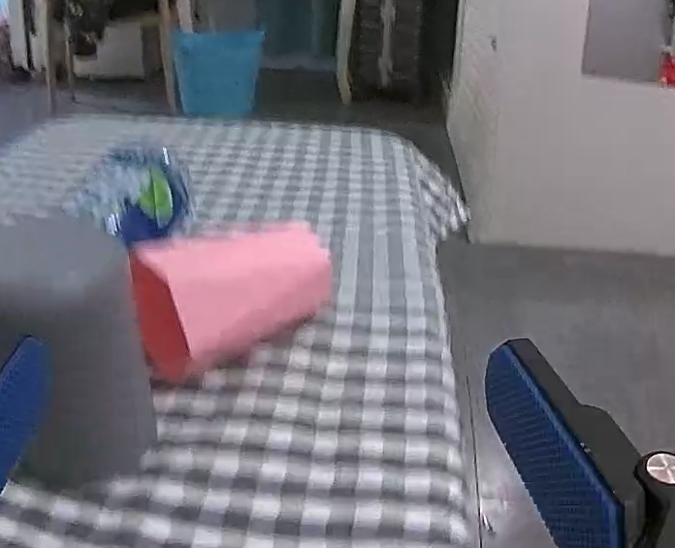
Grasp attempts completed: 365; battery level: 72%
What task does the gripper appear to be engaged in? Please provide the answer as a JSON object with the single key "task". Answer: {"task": "handling cup-shaped objects"}
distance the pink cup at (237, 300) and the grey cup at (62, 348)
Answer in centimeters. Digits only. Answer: 10.0
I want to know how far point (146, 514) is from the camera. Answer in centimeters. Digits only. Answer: 22.0
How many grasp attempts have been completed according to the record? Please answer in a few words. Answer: 365 grasp attempts
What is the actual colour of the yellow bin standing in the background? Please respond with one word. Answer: Blue
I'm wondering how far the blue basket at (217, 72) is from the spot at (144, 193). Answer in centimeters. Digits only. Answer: 183.4
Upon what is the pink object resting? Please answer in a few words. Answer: On a checked cloth
